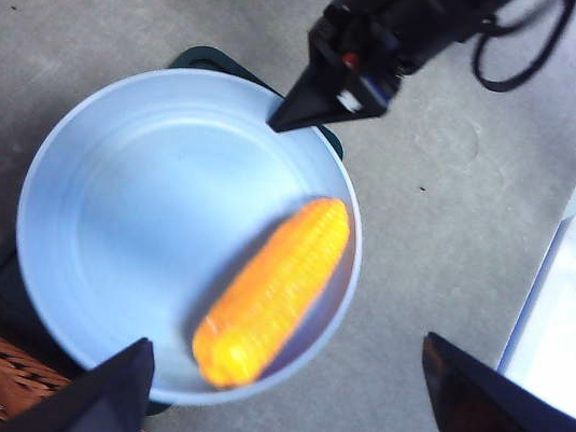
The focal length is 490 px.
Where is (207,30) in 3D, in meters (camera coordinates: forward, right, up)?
(0.445, -0.072, 0.166)

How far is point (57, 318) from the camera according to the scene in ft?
0.951

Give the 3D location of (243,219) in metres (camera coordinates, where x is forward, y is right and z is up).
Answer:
(0.358, -0.032, -0.002)

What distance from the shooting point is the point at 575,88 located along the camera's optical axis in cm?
51.8

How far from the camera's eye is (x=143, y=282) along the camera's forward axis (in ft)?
1.067

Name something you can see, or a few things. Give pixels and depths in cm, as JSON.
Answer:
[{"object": "plate", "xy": [142, 220], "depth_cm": 33.8}, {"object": "corn", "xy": [272, 292], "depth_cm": 30.5}]

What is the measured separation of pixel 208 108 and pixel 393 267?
0.654 ft

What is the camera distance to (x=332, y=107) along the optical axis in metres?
0.320

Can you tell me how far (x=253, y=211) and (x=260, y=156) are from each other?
0.145 ft

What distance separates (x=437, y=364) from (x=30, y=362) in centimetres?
25.4

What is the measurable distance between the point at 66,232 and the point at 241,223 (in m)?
0.117

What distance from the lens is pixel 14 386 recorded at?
283mm

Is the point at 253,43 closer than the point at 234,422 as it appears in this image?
No

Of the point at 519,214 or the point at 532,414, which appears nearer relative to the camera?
the point at 532,414

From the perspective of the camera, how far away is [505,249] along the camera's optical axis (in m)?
0.442

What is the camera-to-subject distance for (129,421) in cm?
10.6

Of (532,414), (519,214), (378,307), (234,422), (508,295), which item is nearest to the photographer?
(532,414)

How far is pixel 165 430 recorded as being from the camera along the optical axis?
338 millimetres
